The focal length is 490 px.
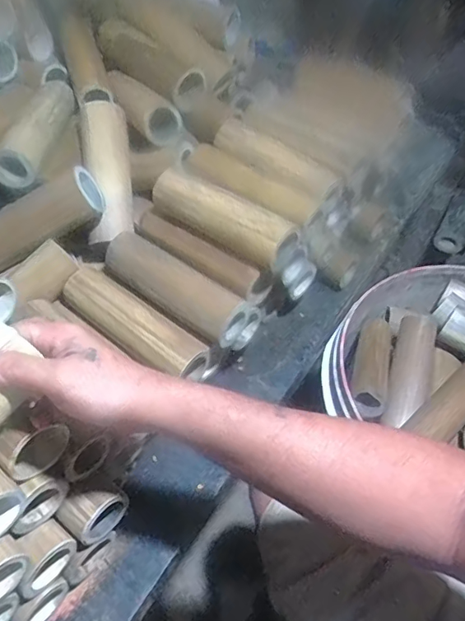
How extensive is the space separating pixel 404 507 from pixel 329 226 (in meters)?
0.410

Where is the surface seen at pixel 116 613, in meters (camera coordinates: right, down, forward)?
(-0.109, 0.285, 0.463)

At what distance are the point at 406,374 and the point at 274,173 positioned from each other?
32.1 cm

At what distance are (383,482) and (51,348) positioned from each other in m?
0.244

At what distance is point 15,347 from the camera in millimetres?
342

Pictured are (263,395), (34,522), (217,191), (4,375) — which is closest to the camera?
(4,375)

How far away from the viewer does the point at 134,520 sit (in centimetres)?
94.4

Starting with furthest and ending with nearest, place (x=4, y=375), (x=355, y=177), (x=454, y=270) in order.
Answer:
(x=454, y=270)
(x=355, y=177)
(x=4, y=375)

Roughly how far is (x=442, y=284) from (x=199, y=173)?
44.2 centimetres

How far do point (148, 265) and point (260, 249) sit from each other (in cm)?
12.9

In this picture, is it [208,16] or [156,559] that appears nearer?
[156,559]

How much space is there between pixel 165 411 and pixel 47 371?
0.082 m

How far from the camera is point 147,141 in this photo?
2.024 ft

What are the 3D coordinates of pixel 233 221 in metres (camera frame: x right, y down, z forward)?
(0.001, -0.097, 0.536)

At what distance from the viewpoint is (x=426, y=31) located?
0.796 meters

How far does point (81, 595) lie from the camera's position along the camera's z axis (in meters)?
0.473

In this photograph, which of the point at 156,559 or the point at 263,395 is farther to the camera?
the point at 263,395

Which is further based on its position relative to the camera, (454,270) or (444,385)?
(454,270)

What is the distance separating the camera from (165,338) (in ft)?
1.630

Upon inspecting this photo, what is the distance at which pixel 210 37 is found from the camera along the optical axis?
712 millimetres

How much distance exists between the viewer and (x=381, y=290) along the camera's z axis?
0.788 meters

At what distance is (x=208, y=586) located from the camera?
0.935 m

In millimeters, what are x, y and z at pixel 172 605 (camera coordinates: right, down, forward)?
(-111, 547, 914)
